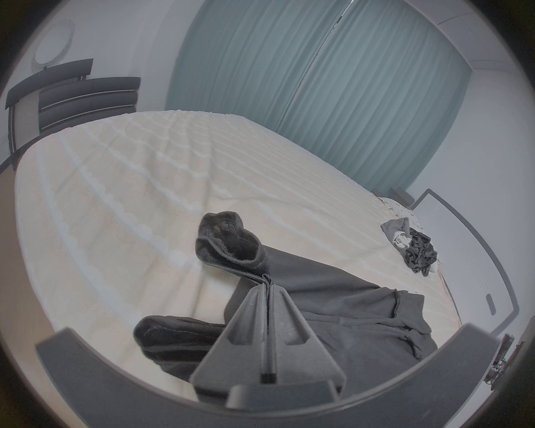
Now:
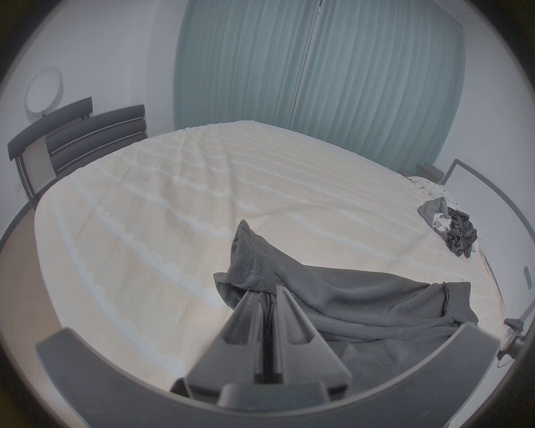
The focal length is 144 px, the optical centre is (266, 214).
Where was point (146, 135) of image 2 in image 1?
[135, 109]
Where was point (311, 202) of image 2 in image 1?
[279, 198]
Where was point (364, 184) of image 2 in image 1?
[334, 194]
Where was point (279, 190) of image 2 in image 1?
[253, 182]
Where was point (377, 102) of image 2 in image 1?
[364, 124]
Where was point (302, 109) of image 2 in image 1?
[293, 117]
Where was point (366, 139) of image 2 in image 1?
[347, 156]
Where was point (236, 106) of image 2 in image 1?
[230, 99]
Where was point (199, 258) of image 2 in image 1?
[170, 224]
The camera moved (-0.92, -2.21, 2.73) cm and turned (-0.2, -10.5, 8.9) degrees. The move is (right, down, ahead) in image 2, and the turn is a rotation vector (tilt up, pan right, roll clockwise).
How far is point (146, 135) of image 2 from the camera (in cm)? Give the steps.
Same point in image 1: (135, 109)
Lens distortion: too large to triangulate
Estimated depth: about 136.9 cm
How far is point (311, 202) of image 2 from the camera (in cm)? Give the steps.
Same point in image 1: (279, 198)
Lens distortion: small
Without the rotation = (279, 198) rotated by (0.2, 10.5, -8.9) degrees = (303, 193)
Shift in y = 193 - 202 = -9 px, too small to triangulate
Estimated depth: about 29.2 cm
